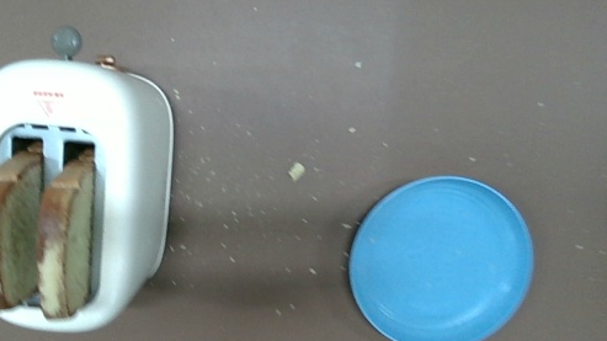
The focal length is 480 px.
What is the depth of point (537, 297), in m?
0.55
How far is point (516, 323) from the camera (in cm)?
55.2
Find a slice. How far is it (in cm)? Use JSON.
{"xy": [65, 206], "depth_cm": 31.4}
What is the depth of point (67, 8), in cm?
50.6
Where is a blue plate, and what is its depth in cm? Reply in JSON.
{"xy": [441, 257], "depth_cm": 53.6}
